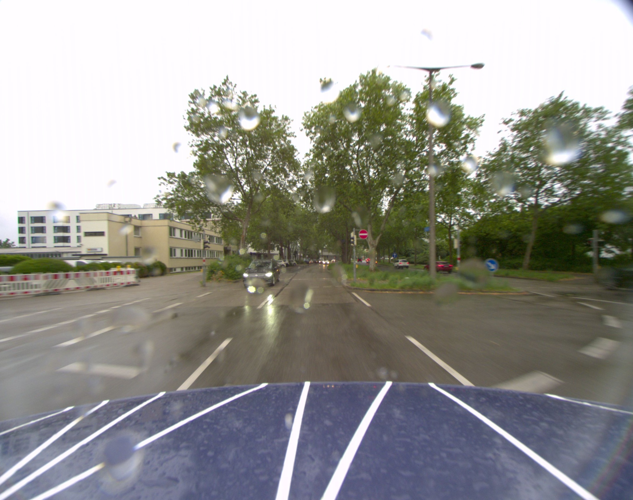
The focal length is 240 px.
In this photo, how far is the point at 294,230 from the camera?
158 feet

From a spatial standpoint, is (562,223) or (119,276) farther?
(562,223)

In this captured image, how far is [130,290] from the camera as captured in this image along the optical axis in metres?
13.5

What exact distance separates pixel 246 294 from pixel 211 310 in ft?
12.3

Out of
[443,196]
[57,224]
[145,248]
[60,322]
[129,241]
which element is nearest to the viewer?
[60,322]

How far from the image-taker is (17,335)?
561 cm

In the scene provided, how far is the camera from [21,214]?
70908 millimetres

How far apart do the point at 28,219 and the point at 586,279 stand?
120228 mm

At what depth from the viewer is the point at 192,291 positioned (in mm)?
13238

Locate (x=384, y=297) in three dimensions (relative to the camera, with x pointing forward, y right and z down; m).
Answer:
(10.88, 3.03, 2.16)

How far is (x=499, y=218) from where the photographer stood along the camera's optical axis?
86.2 feet

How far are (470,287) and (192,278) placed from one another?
20.7m

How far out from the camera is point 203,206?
74.0ft

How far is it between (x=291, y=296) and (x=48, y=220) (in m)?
101

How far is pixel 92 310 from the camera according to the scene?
842cm

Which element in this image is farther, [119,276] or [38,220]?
[38,220]

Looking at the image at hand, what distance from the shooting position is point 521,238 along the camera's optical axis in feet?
97.6

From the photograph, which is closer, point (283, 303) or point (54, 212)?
point (283, 303)

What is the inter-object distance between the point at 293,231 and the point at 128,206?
6409 centimetres

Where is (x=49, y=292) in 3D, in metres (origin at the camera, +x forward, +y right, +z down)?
(11.21, -13.09, 2.08)

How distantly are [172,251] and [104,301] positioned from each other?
2424 centimetres

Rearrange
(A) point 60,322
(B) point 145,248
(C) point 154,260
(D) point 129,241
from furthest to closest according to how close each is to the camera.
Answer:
(B) point 145,248 → (D) point 129,241 → (C) point 154,260 → (A) point 60,322

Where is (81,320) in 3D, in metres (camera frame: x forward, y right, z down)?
(7.02, -7.21, 2.15)
